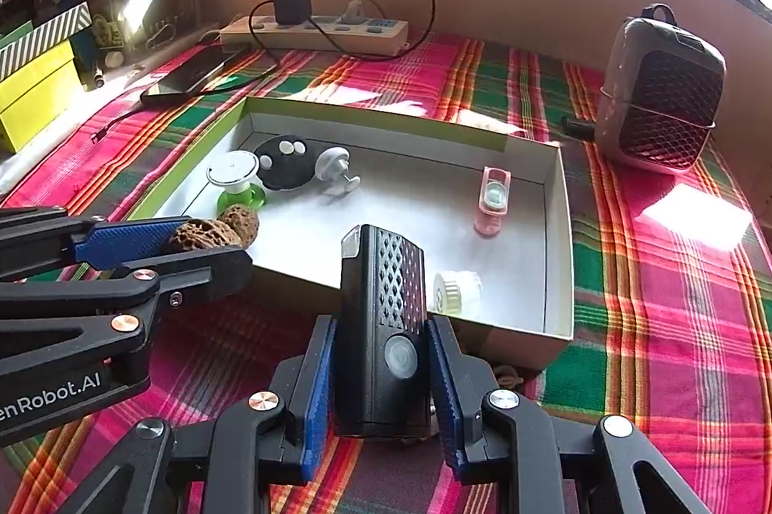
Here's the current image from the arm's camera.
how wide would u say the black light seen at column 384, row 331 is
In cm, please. 2.6 centimetres
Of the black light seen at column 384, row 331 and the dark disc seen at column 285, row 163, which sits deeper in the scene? the dark disc
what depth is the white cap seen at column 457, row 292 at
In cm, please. 17.1 centimetres
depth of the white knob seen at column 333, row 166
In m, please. 0.245 metres
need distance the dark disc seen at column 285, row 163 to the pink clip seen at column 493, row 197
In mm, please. 135 millimetres
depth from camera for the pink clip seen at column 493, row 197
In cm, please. 22.0 centimetres
